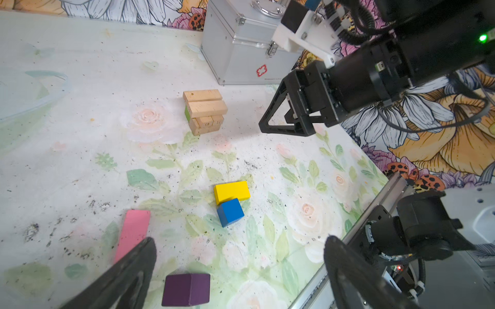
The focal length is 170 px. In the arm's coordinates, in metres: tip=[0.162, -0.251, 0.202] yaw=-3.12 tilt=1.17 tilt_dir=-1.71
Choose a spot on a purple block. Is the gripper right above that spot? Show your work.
Purple block: pixel (186, 289)
Spot straight below the gripper: (192, 276)
Offset right in the image: about -0.004 m
Offset up in the image: about -0.012 m
Image right, in the arm's axes = (cos(yaw), sin(yaw)) = (cos(-3.12), sin(-3.12)) = (-1.000, -0.022)
Image up, in the arm's axes = (-sin(yaw), cos(yaw)) = (0.022, -1.000)
Move = offset right * image right + offset up * image up = -0.004 * (-1.000, -0.022) + (-0.012) * (0.022, -1.000) = (0.004, 0.012) m
New position = tip + move = (0.162, -0.251) + (0.004, 0.012) = (0.166, -0.239) m
Length of the move = sqrt(0.004^2 + 0.012^2) = 0.013 m
Lined up (within 0.02 m)? 0.013 < 0.02, so yes
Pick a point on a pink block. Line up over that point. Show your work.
Pink block: pixel (134, 230)
Spot straight below the gripper: (192, 276)
Offset right in the image: about -0.080 m
Offset up in the image: about 0.046 m
Image right, in the arm's axes = (cos(yaw), sin(yaw)) = (cos(-3.12), sin(-3.12)) = (-1.000, -0.022)
Image up, in the arm's axes = (-sin(yaw), cos(yaw)) = (0.022, -1.000)
Move = offset right * image right + offset up * image up = -0.080 * (-1.000, -0.022) + 0.046 * (0.022, -1.000) = (0.081, -0.044) m
New position = tip + move = (0.162, -0.251) + (0.081, -0.044) = (0.243, -0.295) m
Length of the move = sqrt(0.081^2 + (-0.044)^2) = 0.092 m
Lined up before the move (within 0.02 m)? 0.092 >= 0.02, so no
